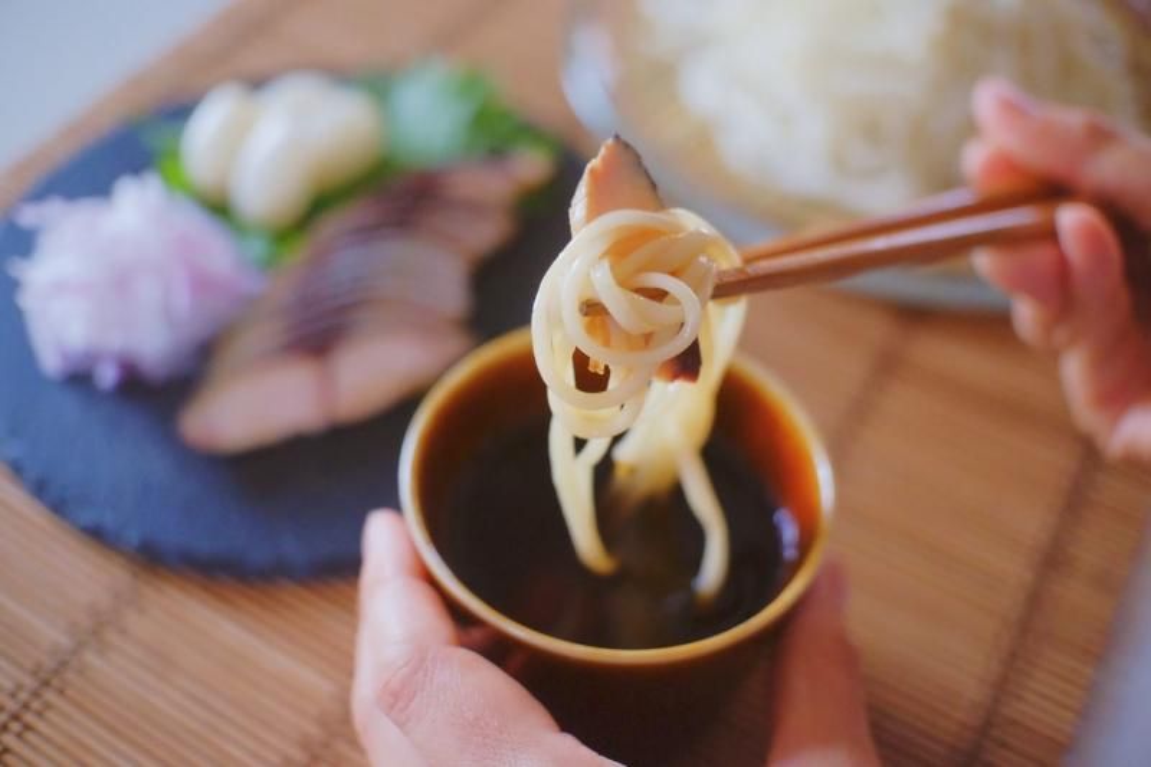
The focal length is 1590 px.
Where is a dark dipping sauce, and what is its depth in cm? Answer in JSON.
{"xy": [648, 540], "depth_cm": 32.3}
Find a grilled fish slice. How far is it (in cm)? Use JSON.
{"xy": [360, 308], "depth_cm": 41.1}
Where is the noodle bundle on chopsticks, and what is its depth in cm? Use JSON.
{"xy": [635, 356], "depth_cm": 26.8}
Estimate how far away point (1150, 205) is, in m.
0.38
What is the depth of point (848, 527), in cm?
37.3
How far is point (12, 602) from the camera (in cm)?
34.4
